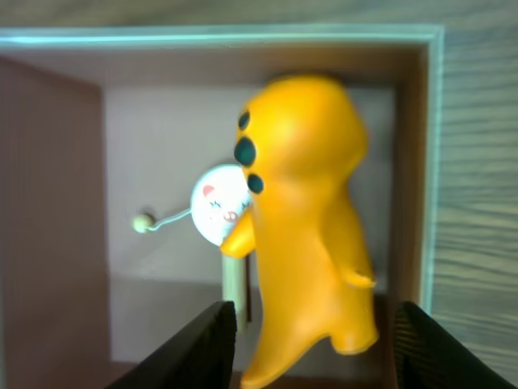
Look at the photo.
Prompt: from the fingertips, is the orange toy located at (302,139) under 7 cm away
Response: nope

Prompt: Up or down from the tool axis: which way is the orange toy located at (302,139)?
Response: up

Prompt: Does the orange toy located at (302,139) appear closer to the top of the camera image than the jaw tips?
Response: yep

